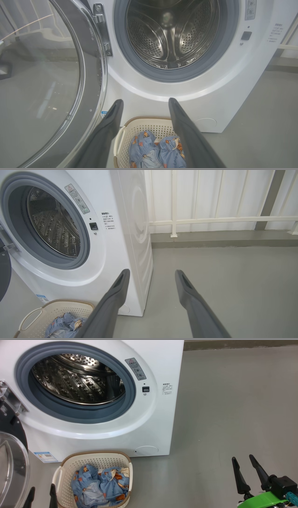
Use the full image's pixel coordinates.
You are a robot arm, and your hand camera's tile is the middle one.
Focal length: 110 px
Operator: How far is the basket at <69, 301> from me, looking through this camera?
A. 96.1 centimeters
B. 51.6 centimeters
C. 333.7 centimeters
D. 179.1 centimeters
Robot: B.
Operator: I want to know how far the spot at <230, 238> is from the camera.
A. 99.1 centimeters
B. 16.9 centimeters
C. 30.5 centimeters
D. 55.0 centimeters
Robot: A.
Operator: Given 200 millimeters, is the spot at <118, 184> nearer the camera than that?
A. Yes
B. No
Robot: B.
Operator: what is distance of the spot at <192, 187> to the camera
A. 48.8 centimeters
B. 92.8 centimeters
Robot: B.
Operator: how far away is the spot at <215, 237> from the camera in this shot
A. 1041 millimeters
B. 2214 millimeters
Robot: A.
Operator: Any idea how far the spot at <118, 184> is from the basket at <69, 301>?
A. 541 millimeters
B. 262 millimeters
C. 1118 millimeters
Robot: A.
